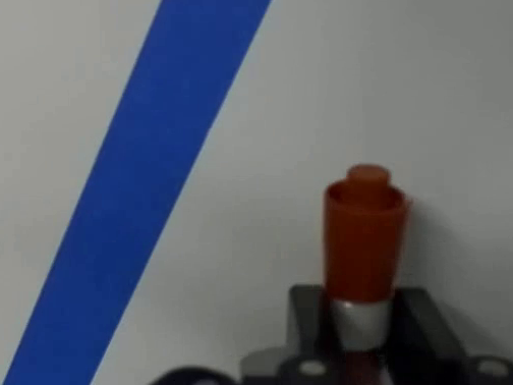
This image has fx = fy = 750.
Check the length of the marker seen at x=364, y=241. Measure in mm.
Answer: Maybe 40 mm.
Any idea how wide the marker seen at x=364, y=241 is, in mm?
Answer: I'd estimate 15 mm.
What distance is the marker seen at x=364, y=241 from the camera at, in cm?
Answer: 14.6 cm from the camera.
